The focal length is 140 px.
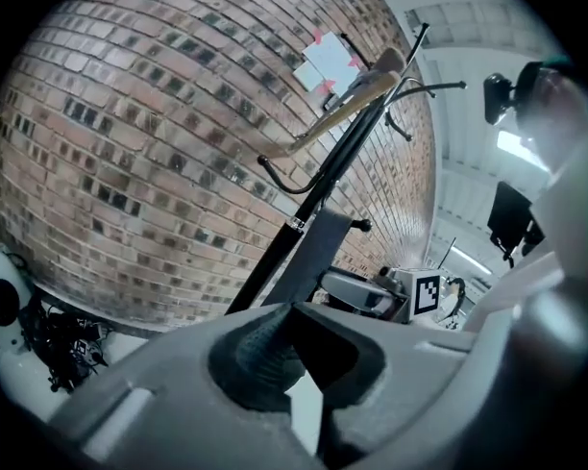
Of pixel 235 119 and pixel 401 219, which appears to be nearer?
pixel 235 119

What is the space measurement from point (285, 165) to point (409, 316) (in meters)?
0.522

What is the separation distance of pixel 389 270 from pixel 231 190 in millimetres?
470

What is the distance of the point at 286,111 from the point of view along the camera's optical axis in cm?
38.6

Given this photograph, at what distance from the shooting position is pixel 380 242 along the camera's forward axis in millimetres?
1226

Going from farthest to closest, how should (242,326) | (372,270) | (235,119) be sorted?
(372,270), (235,119), (242,326)

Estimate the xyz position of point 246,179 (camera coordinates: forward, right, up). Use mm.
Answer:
(441, -154, 182)

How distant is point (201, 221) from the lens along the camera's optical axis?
431 mm

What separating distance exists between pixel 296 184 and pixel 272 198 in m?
0.110

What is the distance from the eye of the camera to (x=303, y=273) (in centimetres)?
20.5

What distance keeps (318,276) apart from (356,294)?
0.057m

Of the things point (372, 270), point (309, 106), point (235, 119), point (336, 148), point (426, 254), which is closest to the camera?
point (336, 148)

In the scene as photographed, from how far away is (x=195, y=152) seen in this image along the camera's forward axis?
12.96 inches

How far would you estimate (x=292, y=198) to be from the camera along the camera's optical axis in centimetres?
56.2

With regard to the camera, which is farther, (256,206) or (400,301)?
(256,206)

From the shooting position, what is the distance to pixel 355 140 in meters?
0.276

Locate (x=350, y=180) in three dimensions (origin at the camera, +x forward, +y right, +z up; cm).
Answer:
(66.7, 27.8, 27.2)

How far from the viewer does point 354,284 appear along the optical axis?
6.92 inches

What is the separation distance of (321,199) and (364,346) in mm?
281

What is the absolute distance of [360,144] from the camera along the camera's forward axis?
28.1 cm

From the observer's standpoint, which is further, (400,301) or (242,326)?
(400,301)

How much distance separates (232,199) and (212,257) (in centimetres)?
23.7

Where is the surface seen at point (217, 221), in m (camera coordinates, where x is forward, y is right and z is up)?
(0.458, -0.260, 0.046)
